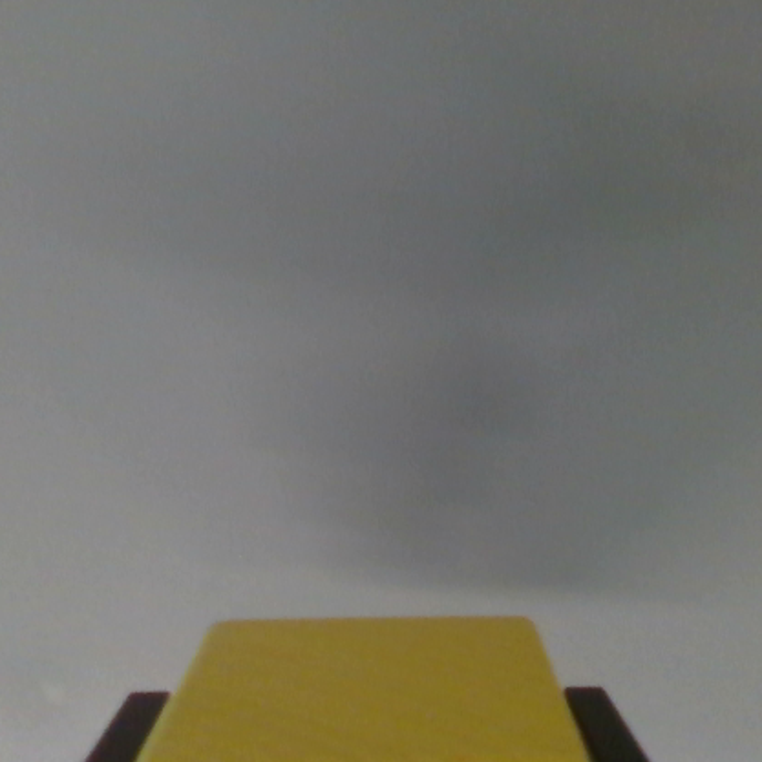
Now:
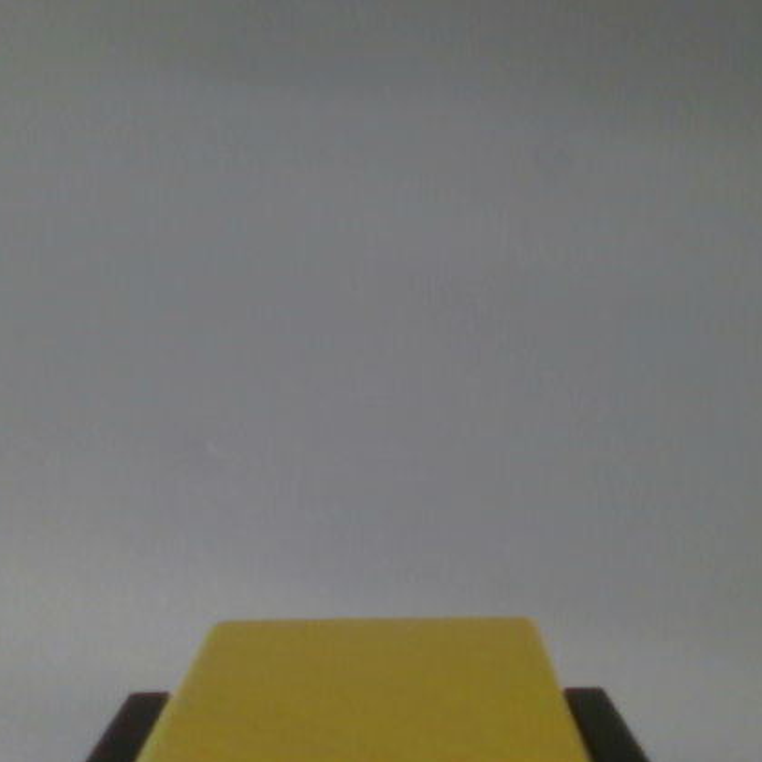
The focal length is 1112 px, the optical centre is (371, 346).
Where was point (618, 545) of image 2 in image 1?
out of view
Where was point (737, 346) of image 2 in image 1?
out of view
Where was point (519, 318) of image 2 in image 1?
[655, 441]
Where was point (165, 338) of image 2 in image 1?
out of view
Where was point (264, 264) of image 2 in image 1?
[147, 330]
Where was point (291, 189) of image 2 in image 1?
[201, 182]
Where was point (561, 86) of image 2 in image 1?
out of view
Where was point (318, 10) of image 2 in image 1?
out of view
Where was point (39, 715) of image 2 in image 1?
out of view
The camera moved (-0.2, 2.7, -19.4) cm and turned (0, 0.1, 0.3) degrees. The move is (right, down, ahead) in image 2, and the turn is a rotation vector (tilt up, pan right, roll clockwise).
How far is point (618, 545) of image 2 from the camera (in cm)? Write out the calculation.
In image 1: out of view, so can't triangulate
Depth by eye ≈ 39.9 cm
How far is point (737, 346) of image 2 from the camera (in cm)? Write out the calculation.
In image 1: out of view, so can't triangulate
Depth by eye ≈ 39.2 cm
